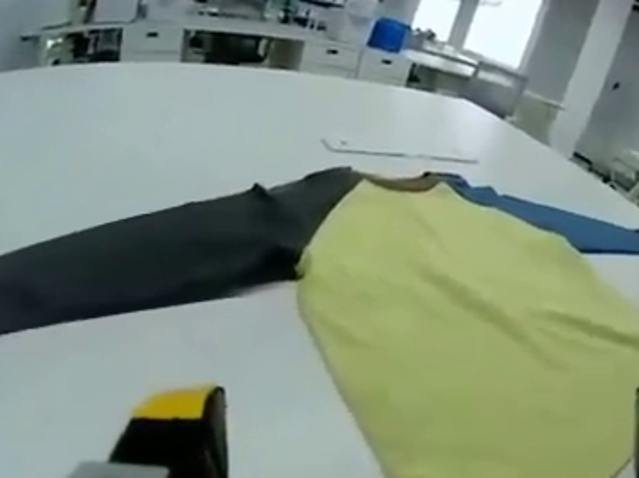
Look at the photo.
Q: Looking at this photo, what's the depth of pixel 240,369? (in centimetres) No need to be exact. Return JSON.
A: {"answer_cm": 23}
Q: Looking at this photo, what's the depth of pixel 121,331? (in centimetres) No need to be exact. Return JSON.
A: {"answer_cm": 23}
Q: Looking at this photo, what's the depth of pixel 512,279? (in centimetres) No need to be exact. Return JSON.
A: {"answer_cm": 34}
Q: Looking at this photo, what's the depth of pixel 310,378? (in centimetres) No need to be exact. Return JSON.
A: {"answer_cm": 23}
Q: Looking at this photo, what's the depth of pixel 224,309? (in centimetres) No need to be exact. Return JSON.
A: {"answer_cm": 27}
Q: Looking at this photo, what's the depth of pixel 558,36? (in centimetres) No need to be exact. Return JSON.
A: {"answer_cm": 340}
